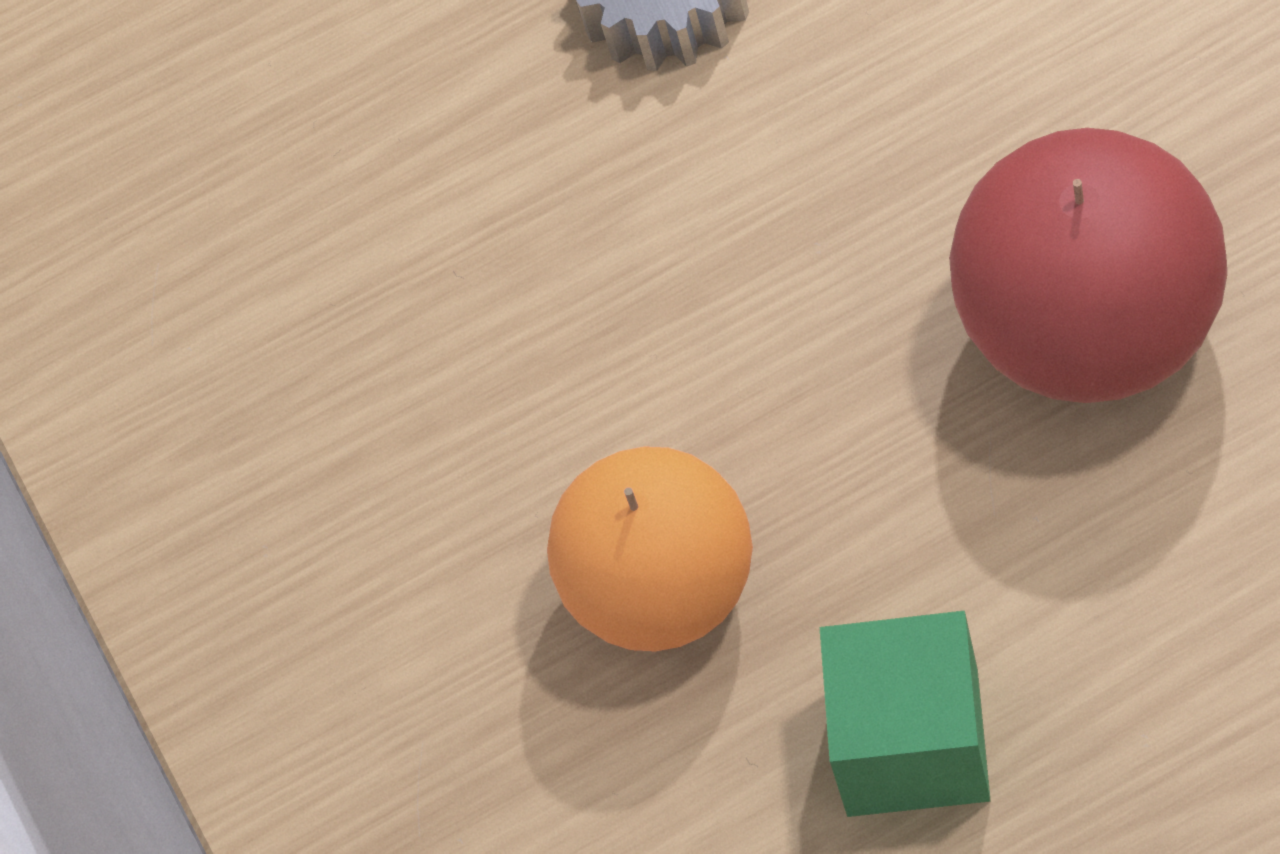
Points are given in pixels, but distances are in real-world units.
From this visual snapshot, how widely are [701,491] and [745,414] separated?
0.071 meters

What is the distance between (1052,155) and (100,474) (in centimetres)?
31.4

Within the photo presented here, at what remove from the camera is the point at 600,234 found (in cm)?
124.4

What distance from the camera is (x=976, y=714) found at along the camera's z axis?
1112 mm

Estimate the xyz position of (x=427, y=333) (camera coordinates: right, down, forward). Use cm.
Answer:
(-6.6, -2.9, 123.8)

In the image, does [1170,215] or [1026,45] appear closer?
[1170,215]

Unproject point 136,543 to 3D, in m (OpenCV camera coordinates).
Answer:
(-0.155, 0.036, 1.220)

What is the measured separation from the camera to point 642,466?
114.4 cm

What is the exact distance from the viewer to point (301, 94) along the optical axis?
1.288 m

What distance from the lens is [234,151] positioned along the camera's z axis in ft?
4.204

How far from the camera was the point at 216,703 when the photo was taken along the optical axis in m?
1.190

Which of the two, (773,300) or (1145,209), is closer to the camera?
(1145,209)

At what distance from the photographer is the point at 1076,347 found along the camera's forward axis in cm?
113.6

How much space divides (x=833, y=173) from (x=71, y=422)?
25.2 centimetres

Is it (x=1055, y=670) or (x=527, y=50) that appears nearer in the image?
(x=1055, y=670)

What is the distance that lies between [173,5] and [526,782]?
12.27 inches

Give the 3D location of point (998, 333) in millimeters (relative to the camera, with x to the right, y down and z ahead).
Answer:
(104, -27, 1147)

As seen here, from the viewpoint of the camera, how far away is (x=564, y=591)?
1148 millimetres

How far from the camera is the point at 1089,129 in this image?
1.160 meters

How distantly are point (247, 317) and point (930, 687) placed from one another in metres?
0.272

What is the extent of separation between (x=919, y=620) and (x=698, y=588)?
0.065 m
